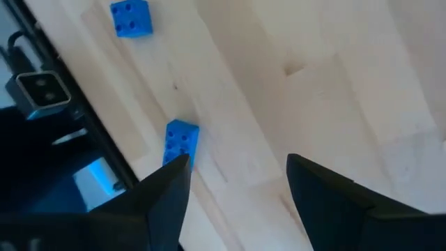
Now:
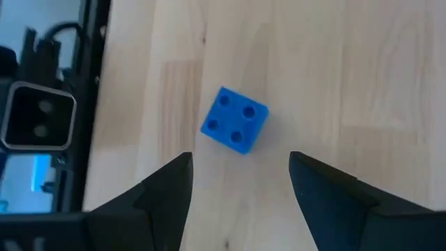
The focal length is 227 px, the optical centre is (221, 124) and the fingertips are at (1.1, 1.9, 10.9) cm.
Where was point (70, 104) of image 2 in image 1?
[52, 77]
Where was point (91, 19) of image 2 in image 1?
[25, 23]
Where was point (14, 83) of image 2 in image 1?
[16, 77]
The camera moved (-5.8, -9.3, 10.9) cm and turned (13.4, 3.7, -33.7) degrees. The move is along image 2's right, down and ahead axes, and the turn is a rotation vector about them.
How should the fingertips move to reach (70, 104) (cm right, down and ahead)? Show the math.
In image 1: (52, 77)
Lens distortion: small
Without the rotation = (52, 77) rotated by (-13.4, -3.7, 33.7) degrees = (81, 40)
Parallax in y = 40 - 104 = -64 px
Pixels from centre = 40 - 124 = -84 px
Depth = (focal length * move down - pixels from centre * move ahead) / parallax = (227 * (-9.3) - (-84) * 10.9) / (-64) = (-2111.1 - (-915.6)) / (-64) = -1195.5 / (-64) = 18.7 cm
Right of the camera: about -12.7 cm
Down from the camera: about -1.6 cm
From the fingertips = (right, down, depth) - fingertips = (-12.7, -1.6, 18.7) - (1.1, 1.9, 10.9) = (-13.8, -3.5, 7.8) cm
Between the fingers? no
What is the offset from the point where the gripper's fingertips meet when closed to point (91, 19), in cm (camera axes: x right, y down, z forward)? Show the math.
In image 1: (25, 23)
Lens distortion: small, but the parallax is too slight for a reliable depth
Depth: about 19.3 cm
Right of the camera: about -11.2 cm
Down from the camera: about -9.1 cm
From the fingertips = (right, down, depth) - fingertips = (-11.2, -9.1, 19.3) - (1.1, 1.9, 10.9) = (-12.3, -11.0, 8.4) cm
Between the fingers? no
